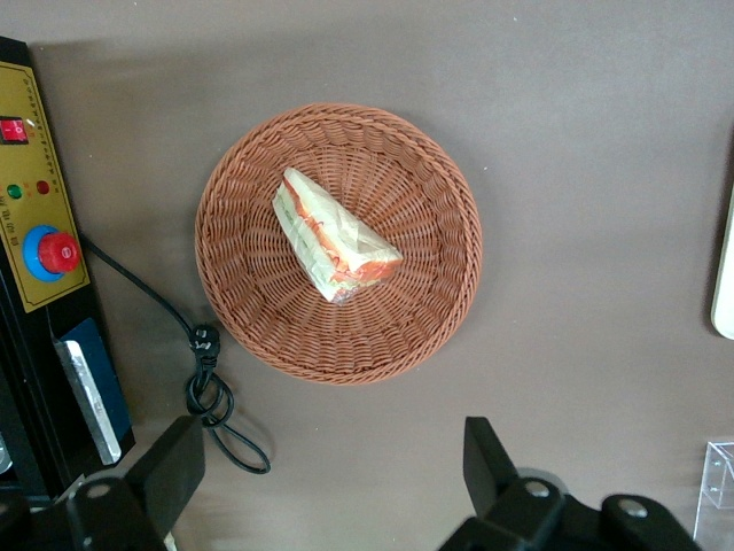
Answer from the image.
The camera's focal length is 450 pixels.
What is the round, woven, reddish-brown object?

A wicker basket

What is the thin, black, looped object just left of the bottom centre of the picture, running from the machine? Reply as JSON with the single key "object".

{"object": "power cable"}

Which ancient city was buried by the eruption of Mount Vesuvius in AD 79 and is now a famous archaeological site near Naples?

The city was Pompeii.

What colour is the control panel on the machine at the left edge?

Yellow

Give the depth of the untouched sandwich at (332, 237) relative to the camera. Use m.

Approx. 0.393 metres.

